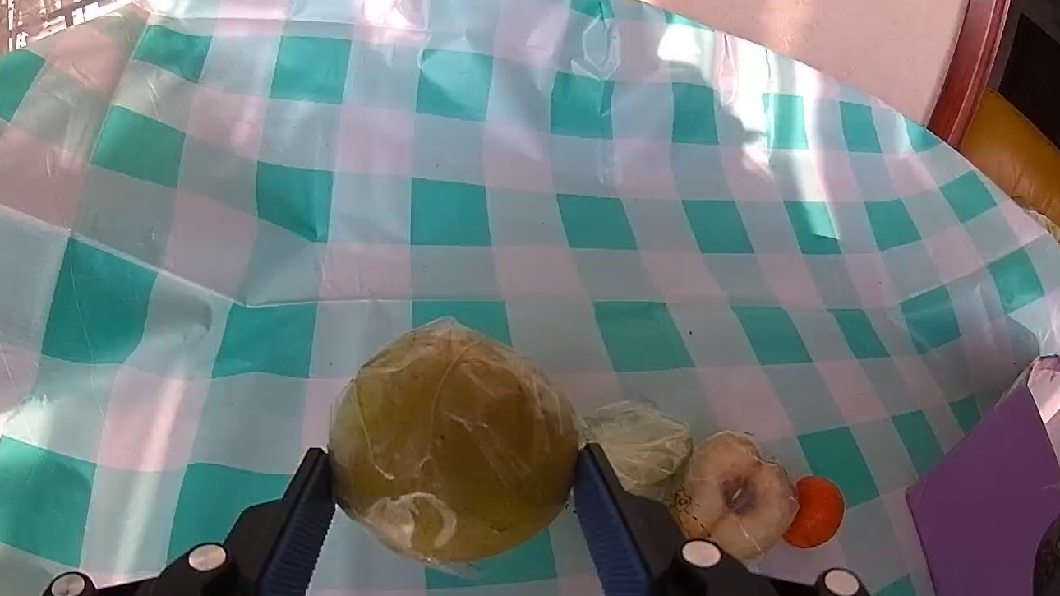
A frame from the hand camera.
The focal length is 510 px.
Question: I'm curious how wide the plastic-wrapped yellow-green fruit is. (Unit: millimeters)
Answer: 56 millimeters.

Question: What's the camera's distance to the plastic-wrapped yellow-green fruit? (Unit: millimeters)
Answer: 102 millimeters.

